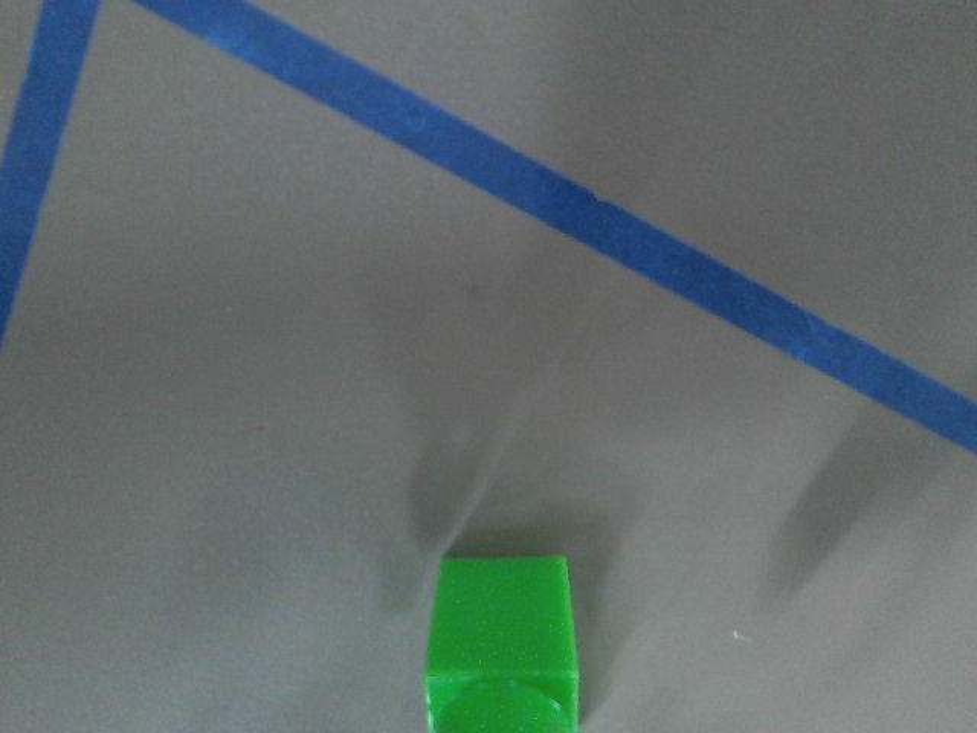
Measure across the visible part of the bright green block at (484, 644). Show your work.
Real size: about 3.1 cm
Opposite edges: (428, 644), (576, 644)
Size in pixels = 576 - 428 = 148 px
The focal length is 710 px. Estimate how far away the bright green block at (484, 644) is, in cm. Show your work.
Depth = focal length * real size / size in pixels = 710 * 3.1 / 148 = 14.9 cm
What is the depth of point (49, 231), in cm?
14.6
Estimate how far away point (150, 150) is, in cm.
13.9
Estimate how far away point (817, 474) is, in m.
0.162
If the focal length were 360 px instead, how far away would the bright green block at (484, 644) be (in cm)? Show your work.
Depth = focal length * real size / size in pixels = 360 * 3.1 / 148 = 7.5 cm
